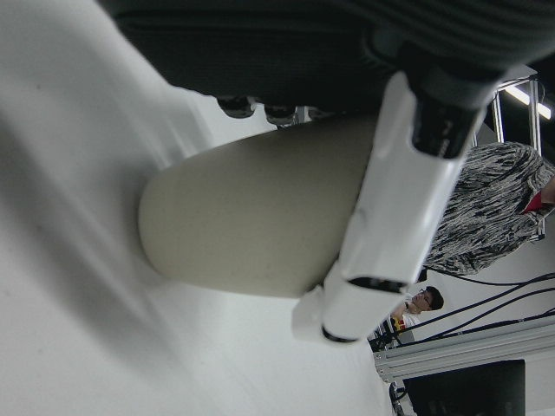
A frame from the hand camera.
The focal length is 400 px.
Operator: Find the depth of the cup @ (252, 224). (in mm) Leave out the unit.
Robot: 123
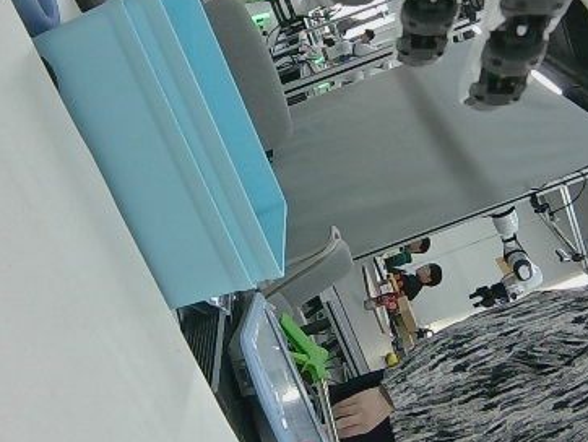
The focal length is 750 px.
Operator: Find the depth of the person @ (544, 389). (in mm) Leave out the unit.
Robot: 1746
